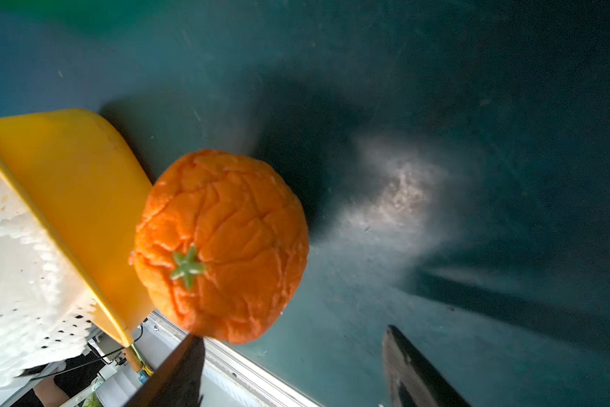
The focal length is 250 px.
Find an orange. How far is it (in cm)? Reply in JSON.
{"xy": [223, 241], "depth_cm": 7.9}
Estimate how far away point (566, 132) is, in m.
0.061
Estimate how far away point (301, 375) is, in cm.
20.2
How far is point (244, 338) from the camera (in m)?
0.084
